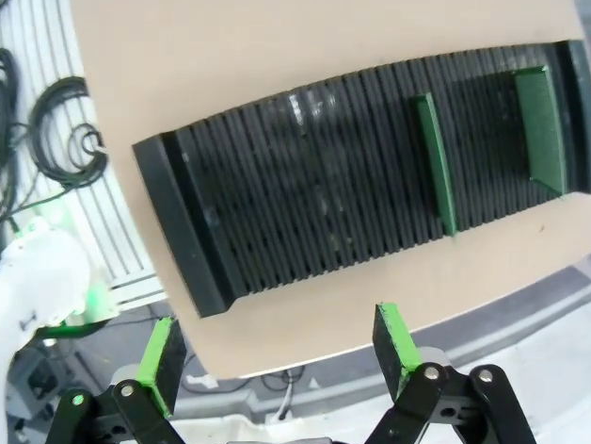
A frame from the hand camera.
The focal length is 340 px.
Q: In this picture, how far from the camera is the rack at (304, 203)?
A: 0.313 m
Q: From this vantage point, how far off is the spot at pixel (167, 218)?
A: 0.289 m
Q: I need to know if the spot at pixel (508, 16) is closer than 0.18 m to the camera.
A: No
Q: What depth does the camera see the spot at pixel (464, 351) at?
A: 1.451 m
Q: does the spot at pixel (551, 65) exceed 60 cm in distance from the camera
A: No
